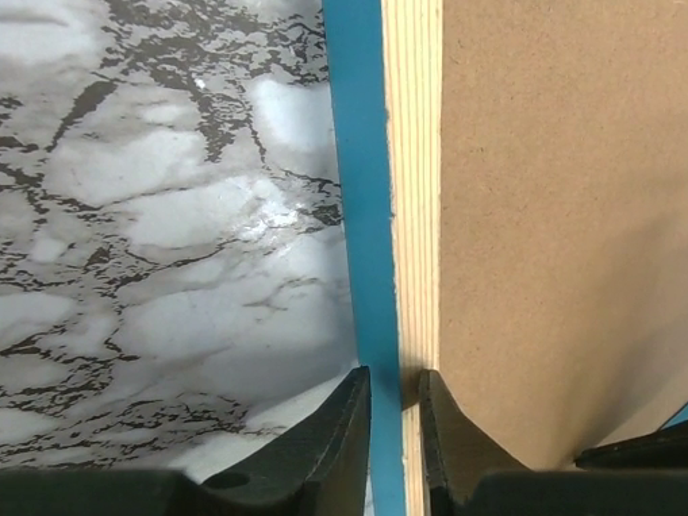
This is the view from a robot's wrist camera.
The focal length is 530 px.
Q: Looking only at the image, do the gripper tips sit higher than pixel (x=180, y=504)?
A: yes
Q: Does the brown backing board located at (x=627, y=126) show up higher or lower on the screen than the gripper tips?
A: higher
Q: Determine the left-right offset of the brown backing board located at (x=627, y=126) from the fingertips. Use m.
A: right: 0.083m
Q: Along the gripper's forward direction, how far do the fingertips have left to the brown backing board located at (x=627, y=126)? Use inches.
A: 3.7in
